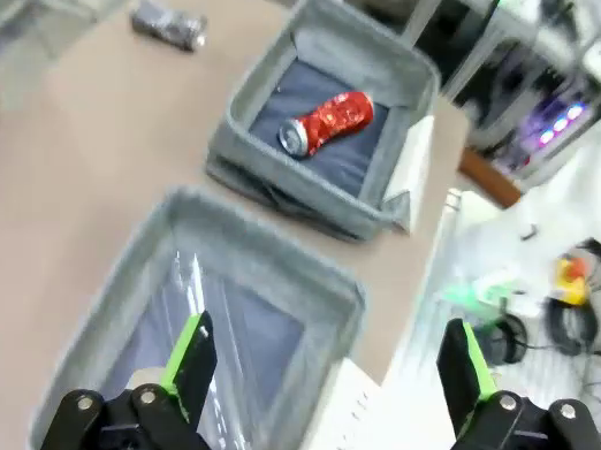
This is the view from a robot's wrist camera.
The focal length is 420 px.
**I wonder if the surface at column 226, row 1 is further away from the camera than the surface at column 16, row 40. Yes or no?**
No

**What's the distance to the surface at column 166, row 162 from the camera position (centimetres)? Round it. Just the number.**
49

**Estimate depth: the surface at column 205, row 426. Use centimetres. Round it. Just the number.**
38

